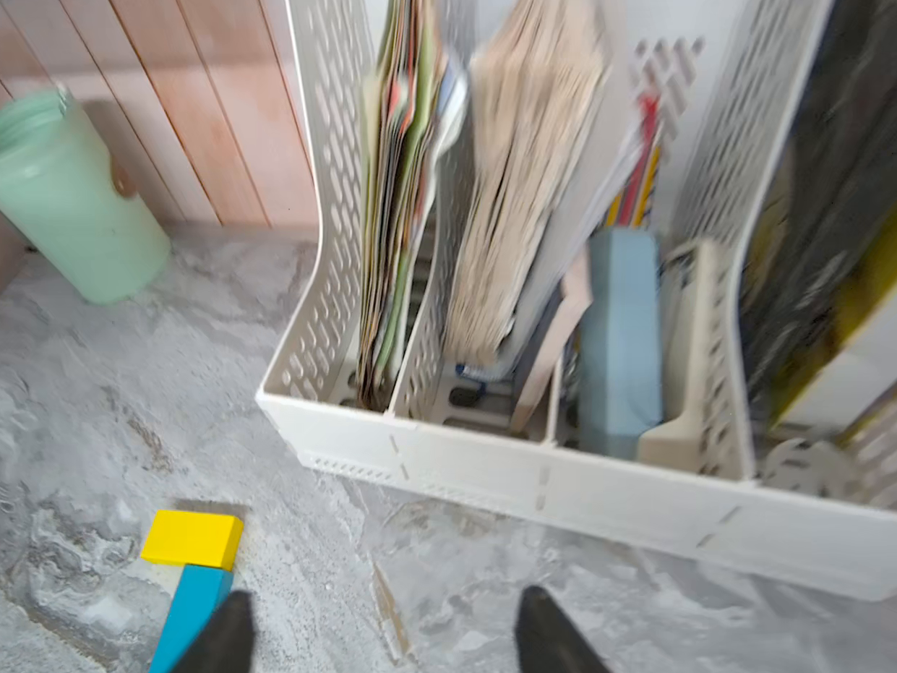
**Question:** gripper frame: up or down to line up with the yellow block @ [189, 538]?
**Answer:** Down.

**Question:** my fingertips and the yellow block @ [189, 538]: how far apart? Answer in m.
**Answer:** 0.278 metres.

